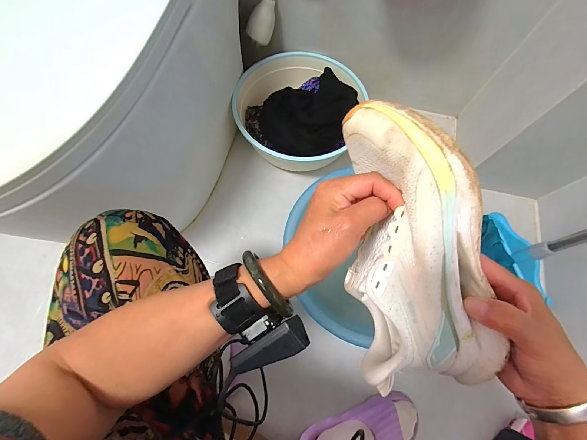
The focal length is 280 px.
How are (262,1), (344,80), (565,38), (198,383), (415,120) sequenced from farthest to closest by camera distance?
1. (344,80)
2. (262,1)
3. (565,38)
4. (198,383)
5. (415,120)

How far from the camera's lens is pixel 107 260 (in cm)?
27.2

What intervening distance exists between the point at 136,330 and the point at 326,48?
832mm

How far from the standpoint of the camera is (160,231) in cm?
31.4

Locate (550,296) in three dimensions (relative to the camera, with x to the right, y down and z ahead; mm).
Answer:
(668, 200, 726)

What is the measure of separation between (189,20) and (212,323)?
0.506 m

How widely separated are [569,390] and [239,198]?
0.729 metres

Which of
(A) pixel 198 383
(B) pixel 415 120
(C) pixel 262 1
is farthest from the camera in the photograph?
(C) pixel 262 1

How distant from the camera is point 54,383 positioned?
203mm

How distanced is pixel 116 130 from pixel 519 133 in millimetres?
774

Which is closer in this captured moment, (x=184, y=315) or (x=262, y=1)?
(x=184, y=315)

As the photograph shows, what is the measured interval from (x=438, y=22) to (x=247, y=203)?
0.647 m

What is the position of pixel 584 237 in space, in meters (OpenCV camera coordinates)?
(0.618, 0.037, 0.592)

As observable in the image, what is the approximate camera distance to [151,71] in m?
0.403

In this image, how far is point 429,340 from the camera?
0.721 ft

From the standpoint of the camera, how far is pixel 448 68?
0.756 m

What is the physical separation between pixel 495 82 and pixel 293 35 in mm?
560

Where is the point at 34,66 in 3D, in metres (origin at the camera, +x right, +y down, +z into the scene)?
(-0.676, -0.402, 0.729)

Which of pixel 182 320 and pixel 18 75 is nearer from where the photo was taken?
pixel 182 320

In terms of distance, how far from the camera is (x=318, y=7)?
27.59 inches

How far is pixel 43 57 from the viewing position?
2.506ft

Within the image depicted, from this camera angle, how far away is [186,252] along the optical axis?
343mm

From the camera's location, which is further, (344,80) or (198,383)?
(344,80)
